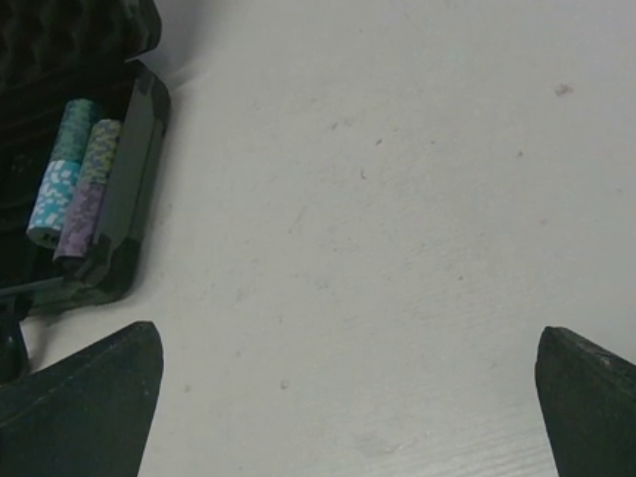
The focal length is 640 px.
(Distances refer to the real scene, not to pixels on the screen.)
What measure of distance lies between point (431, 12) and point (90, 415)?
1.511 ft

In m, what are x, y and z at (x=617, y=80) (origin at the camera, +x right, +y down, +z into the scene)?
(0.188, -0.099, 0.393)

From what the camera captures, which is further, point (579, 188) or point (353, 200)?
point (353, 200)

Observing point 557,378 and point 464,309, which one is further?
point 464,309

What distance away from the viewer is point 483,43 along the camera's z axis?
0.460m

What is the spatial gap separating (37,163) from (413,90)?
399 mm

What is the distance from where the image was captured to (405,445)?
0.352 metres

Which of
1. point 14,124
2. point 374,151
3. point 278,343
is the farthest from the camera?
point 14,124

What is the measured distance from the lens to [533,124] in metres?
0.407

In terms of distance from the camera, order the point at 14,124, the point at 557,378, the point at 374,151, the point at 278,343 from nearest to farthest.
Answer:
the point at 557,378
the point at 278,343
the point at 374,151
the point at 14,124

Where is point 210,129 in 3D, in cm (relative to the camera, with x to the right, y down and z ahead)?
(-9.2, -9.4, 56.5)

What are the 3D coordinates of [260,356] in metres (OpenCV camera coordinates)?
(-0.038, 0.079, 0.428)

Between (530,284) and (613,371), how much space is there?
0.263 meters

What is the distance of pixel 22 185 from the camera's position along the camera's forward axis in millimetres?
653

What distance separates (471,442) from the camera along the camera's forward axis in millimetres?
334

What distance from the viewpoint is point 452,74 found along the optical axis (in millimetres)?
461

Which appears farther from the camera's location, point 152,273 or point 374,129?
point 152,273

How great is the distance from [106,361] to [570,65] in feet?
1.267

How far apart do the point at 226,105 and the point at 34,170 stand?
0.223 m

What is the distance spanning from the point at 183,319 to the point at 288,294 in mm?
89

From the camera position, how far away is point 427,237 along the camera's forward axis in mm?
408

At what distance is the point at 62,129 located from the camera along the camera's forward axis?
0.595m

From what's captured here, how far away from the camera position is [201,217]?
51.9 centimetres
